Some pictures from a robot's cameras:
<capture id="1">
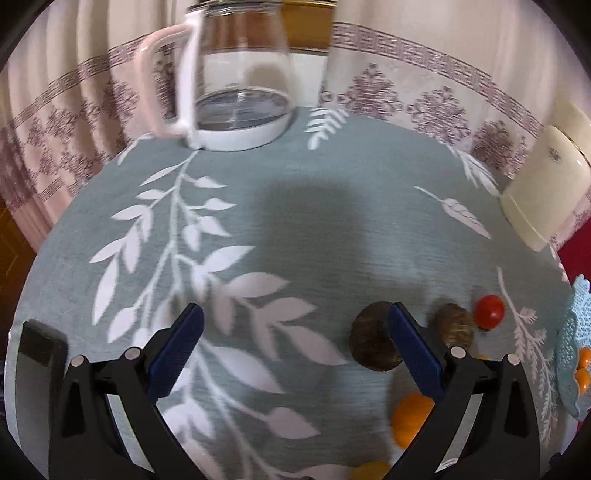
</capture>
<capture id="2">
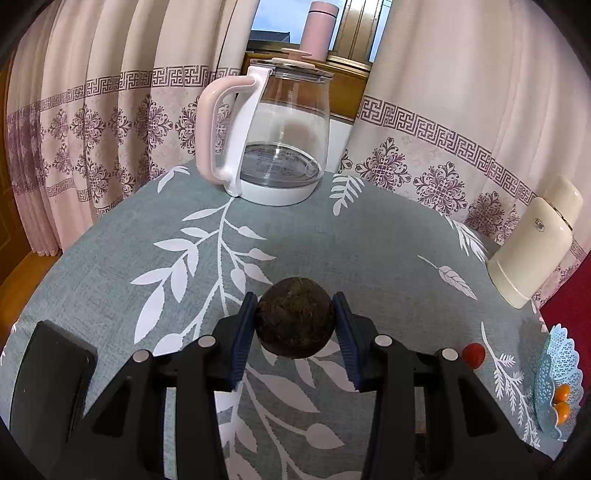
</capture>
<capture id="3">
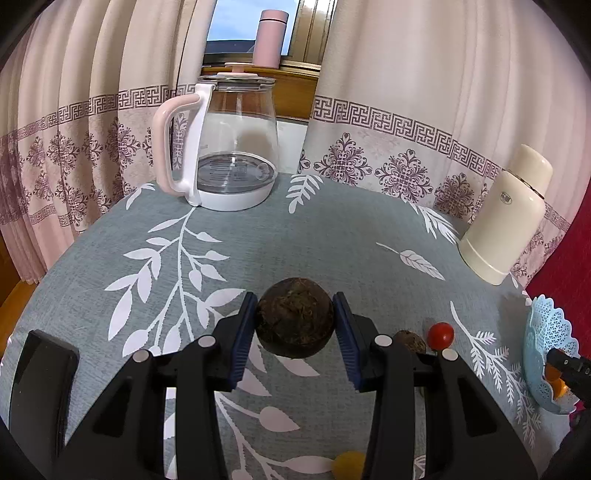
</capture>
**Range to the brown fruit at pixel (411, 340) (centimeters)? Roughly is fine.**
17cm.

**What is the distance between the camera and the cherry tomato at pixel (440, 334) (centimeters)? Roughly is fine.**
17cm.

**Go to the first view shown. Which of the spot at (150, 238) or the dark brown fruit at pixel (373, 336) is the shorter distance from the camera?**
The dark brown fruit at pixel (373, 336).

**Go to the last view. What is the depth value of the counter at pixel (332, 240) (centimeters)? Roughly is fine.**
29cm.

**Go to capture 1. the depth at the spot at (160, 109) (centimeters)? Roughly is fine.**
17cm.

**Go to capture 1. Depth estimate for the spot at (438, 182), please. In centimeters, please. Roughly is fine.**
24cm.

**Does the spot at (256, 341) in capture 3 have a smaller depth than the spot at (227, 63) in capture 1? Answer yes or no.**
Yes.

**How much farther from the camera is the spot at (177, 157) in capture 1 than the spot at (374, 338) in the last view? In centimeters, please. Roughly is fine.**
15cm.

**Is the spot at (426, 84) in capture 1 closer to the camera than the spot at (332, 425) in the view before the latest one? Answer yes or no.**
No.

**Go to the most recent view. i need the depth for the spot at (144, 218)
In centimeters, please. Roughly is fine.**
25cm.

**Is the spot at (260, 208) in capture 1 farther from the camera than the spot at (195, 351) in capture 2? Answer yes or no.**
Yes.

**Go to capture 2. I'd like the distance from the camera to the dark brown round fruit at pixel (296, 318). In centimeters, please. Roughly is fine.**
10cm.

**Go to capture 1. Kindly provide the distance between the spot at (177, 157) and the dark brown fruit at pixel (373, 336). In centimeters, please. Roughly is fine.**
26cm.

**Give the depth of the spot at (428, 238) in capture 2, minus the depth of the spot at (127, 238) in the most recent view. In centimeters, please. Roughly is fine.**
10cm.

